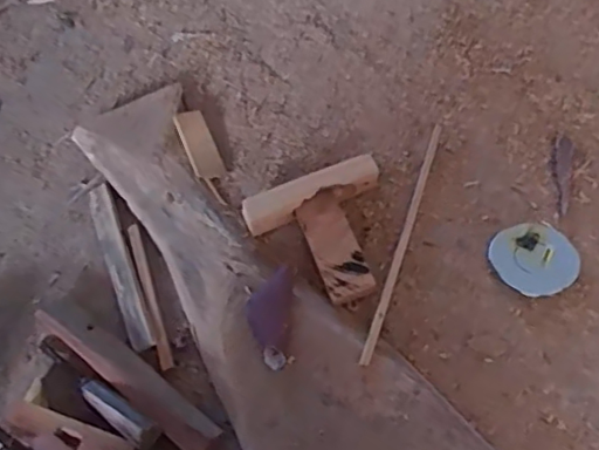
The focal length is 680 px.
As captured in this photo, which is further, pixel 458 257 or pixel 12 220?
pixel 12 220

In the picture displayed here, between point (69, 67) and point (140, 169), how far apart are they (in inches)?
11.43

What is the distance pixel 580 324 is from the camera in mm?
855

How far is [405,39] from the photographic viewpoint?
111.8 cm

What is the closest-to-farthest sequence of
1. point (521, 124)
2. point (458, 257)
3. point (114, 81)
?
point (458, 257) → point (521, 124) → point (114, 81)

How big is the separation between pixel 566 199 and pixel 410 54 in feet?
1.127

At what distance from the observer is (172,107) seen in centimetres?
106.3

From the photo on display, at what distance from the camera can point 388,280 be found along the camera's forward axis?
895 mm

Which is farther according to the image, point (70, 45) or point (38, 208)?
point (70, 45)

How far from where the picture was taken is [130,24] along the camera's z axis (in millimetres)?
1218

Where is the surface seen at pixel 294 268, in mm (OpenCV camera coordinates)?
(-7, 59, 921)

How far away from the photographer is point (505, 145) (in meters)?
1.000

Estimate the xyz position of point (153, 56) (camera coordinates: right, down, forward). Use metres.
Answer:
(-0.252, -0.290, 1.175)

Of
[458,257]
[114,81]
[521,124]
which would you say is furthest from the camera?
[114,81]

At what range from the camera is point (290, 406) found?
2.634 ft

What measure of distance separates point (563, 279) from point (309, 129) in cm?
42.0

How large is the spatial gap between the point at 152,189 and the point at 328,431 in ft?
1.415

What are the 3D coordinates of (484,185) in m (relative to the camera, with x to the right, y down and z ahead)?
(0.264, -0.056, 0.969)

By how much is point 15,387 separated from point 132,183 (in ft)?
1.049

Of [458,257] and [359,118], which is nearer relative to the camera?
[458,257]

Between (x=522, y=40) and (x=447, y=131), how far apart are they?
0.721 ft

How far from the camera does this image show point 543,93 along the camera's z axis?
103.1 cm

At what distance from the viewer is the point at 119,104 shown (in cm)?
109.6
